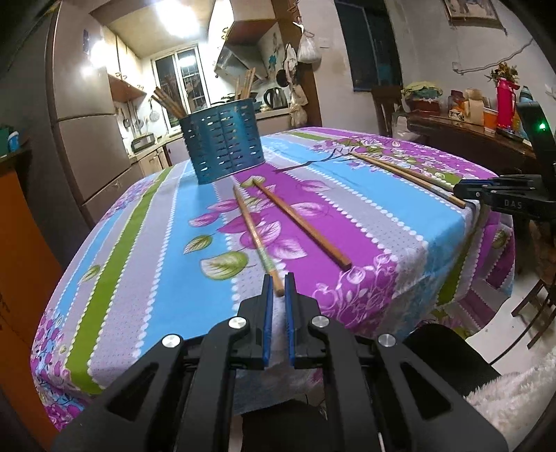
Input: Depth reading at the table located at column 146, row 278 in cm?
Output: 18
Input: Depth reading at the surface at column 371, row 345 in cm?
Output: 7
Input: Depth reading at the chopstick located at column 255, row 234 in cm?
Output: 21
Input: Depth reading at the surface at column 242, row 102 in cm?
Output: 35
Input: Depth reading at the surface at column 280, row 150 in cm?
Output: 48
